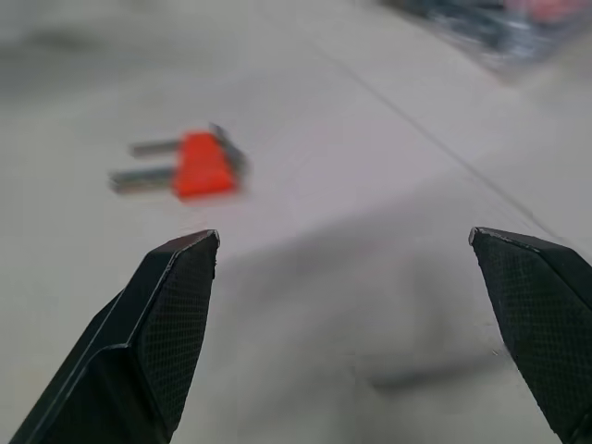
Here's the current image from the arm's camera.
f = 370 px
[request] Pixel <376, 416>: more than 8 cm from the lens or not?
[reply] Yes
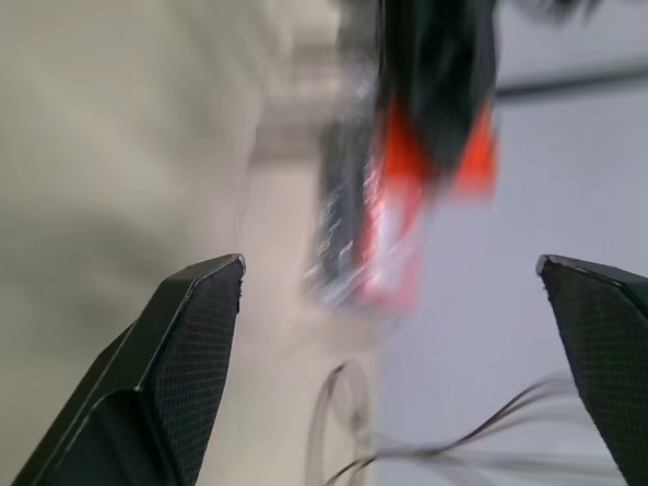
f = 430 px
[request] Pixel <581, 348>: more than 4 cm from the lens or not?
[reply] Yes
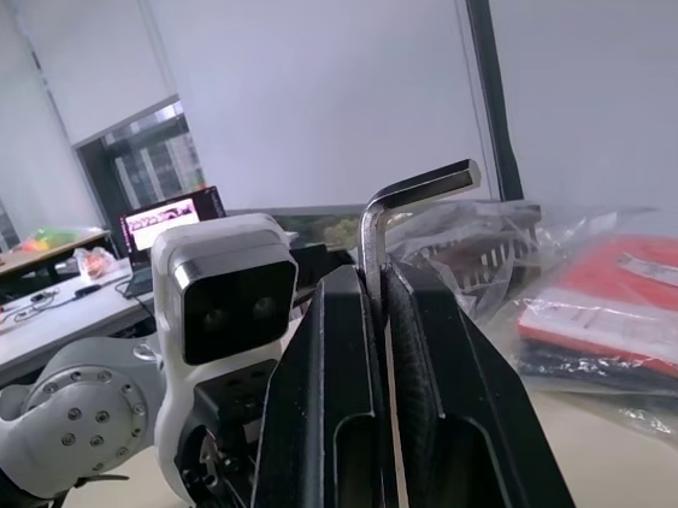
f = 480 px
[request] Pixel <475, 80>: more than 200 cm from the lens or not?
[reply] No
